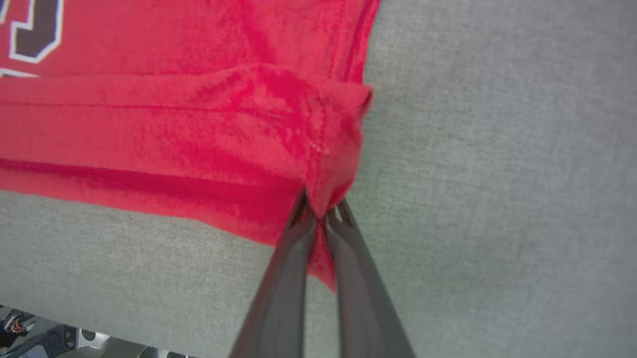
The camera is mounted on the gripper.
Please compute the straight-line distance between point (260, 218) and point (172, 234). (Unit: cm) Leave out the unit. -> 4.7
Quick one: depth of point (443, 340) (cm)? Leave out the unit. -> 13.3
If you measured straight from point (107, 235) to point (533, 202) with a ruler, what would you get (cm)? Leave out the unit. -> 21.6
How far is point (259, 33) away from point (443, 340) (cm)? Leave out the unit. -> 18.5
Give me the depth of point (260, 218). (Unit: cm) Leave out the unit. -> 11.4
